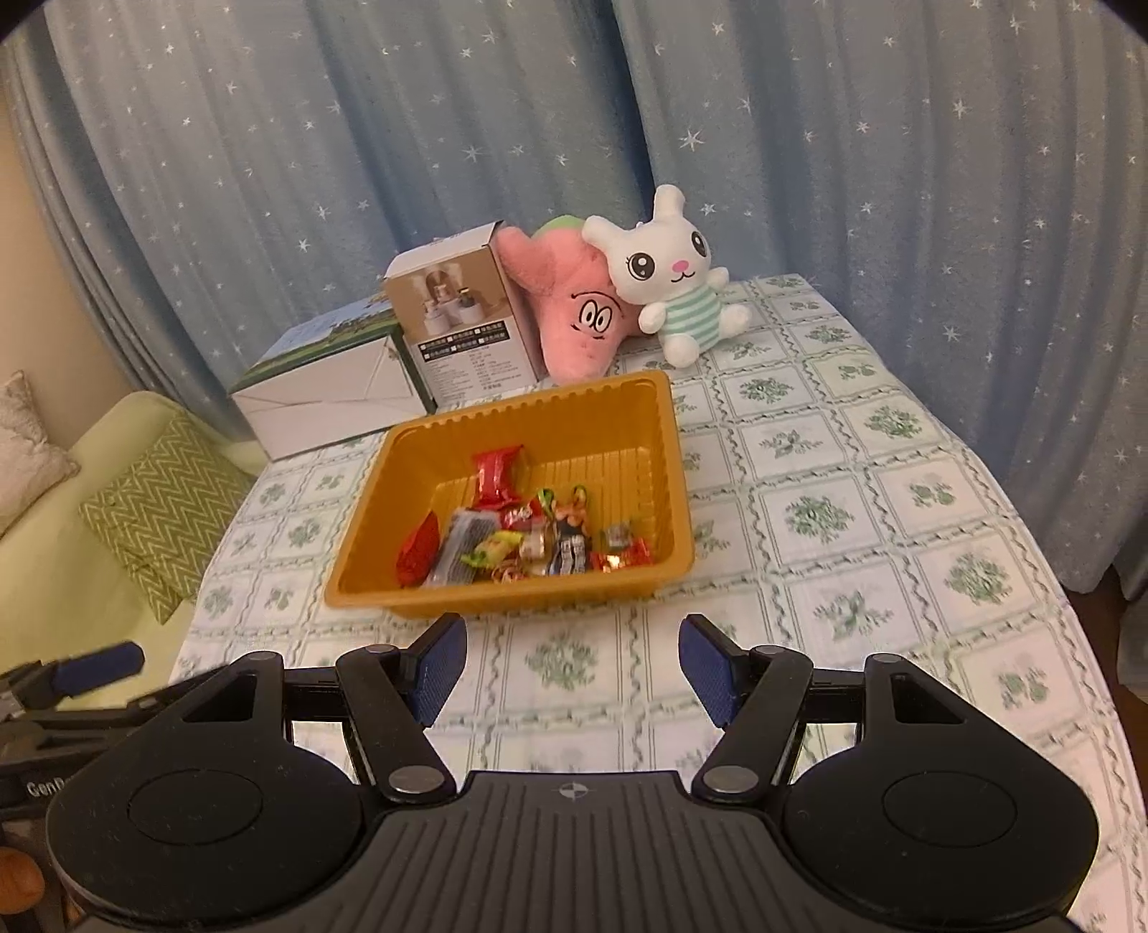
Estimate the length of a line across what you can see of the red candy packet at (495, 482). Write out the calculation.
Real size ≈ 5.3 cm
Opposite edges: (495, 509), (497, 449)
Size in pixels = √((497 − 495)² + (509 − 449)²) = 60 px
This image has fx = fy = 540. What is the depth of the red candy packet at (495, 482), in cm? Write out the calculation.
Distance from the camera = focal length × real size / size in pixels = 540 × 5.3 / 60 = 47.7 cm
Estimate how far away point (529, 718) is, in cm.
32.8
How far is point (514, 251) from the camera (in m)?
0.54
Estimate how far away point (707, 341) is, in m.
0.55
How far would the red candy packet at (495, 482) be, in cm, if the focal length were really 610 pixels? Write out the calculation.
Distance from the camera = focal length × real size / size in pixels = 610 × 5.3 / 60 = 53.9 cm
